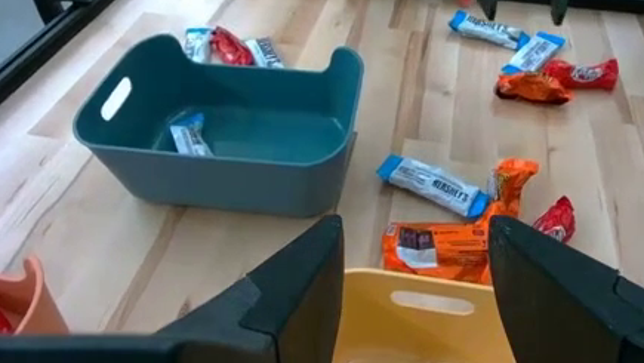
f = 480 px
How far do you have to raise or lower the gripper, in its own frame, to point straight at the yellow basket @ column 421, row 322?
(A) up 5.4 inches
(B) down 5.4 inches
B
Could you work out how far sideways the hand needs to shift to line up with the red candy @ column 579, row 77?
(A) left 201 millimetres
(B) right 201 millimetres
B
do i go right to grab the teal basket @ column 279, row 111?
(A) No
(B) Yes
A
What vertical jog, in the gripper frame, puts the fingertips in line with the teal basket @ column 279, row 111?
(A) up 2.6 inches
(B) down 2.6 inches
B
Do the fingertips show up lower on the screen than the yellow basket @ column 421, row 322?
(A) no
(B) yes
A
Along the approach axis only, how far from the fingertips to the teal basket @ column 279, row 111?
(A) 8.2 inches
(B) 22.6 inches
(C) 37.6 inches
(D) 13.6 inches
D
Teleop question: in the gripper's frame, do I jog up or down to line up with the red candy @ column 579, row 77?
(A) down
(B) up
A
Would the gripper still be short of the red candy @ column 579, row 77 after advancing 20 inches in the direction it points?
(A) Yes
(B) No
B
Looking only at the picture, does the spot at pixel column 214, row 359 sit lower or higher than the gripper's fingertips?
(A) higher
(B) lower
B
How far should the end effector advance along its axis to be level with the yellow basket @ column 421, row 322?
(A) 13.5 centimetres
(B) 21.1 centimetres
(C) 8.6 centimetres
A
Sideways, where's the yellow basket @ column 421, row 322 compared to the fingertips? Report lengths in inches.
Right 0.7 inches.
